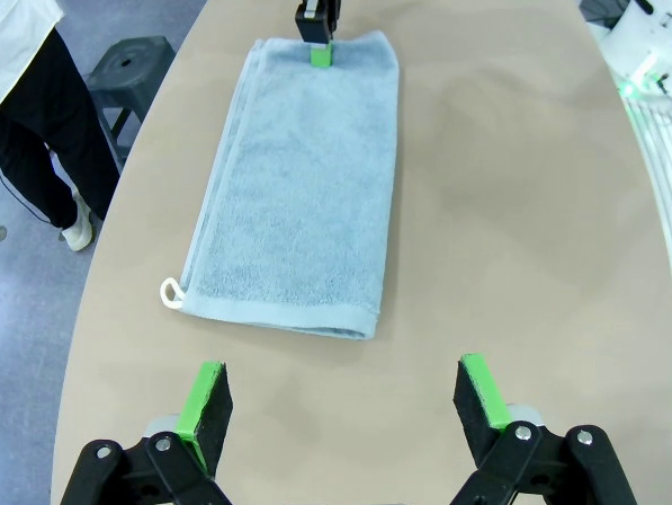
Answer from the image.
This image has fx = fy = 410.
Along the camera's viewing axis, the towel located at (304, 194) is 370 mm out.
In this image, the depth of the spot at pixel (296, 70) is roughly 437 mm.
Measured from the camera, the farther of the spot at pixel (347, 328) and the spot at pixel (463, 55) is the spot at pixel (463, 55).
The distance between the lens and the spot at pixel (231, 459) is 283 mm.
